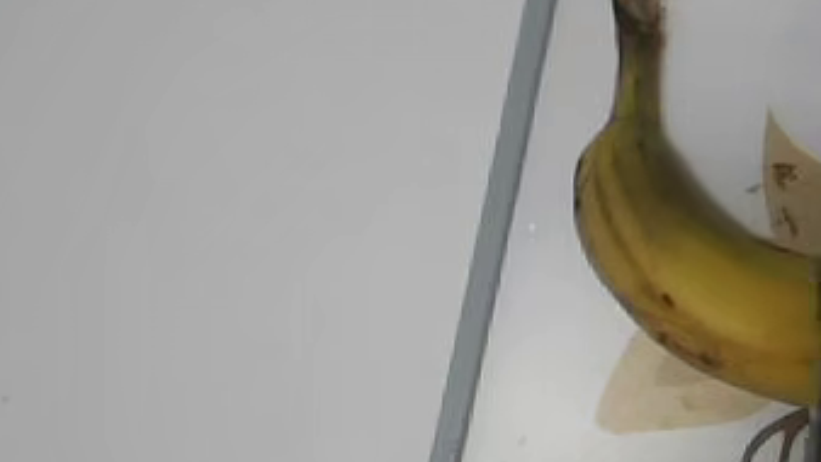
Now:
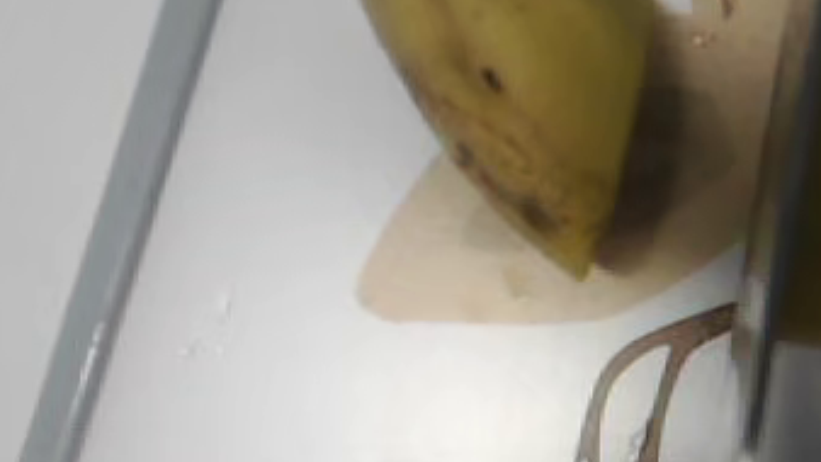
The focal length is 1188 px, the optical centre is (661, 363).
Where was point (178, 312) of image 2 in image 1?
[495, 443]
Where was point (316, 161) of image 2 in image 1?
[566, 347]
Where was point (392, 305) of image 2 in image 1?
[617, 425]
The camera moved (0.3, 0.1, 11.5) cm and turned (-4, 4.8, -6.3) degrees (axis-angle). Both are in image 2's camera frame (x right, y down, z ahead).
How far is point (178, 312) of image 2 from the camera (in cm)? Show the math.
Match in image 1: (495, 443)
Lens distortion: small
Without the rotation = (495, 443) rotated by (4, -4.8, 6.3) degrees = (389, 336)
Parallax in x = 389 - 178 = 211 px
Pixels from centre = 389 - 661 = -272 px
Depth = (focal length * move right - pixels from centre * move ahead) / parallax = (1188 * 0.3 - (-272) * 11.5) / 211 = (356.4 - (-3128)) / 211 = 3484.4 / 211 = 16.5 cm
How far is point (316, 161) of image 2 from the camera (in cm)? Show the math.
Match in image 1: (566, 347)
Lens distortion: small
Without the rotation = (566, 347) rotated by (4, -4.8, 6.3) degrees = (472, 247)
Parallax in x = 472 - 316 = 156 px
Pixels from centre = 472 - 661 = -189 px
Depth = (focal length * move right - pixels from centre * move ahead) / parallax = (1188 * 0.3 - (-189) * 11.5) / 156 = (356.4 - (-2173.5)) / 156 = 2529.9 / 156 = 16.2 cm
